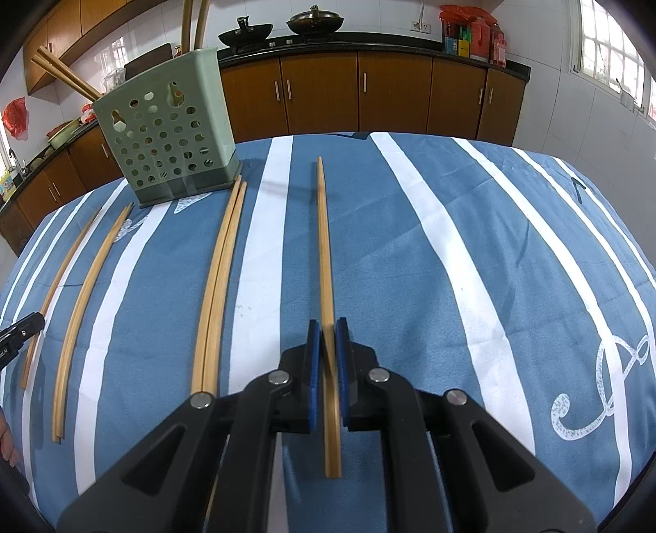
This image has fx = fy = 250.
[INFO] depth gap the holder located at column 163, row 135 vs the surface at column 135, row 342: 2 inches
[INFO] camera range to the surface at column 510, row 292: 5 inches
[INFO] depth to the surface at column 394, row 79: 40 inches
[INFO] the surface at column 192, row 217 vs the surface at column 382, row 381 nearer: the surface at column 382, row 381
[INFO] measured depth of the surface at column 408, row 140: 12 inches
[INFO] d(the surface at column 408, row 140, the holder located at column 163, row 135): 12 inches
